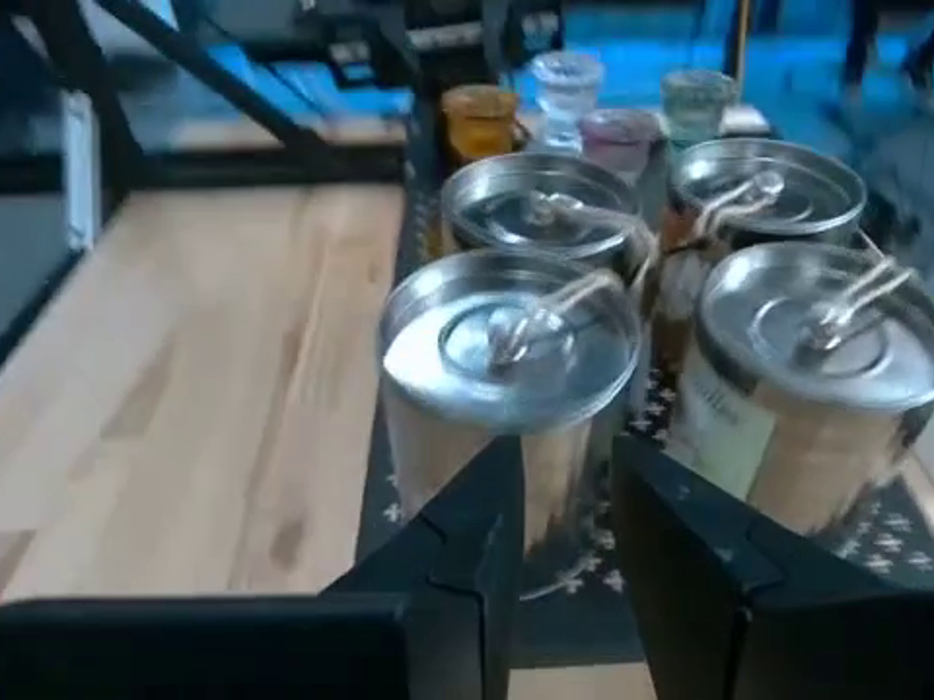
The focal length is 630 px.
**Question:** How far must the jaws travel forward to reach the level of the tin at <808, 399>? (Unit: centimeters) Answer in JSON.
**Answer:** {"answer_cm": 5.6}

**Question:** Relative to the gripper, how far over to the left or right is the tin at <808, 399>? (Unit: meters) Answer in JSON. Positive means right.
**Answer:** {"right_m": 0.067}

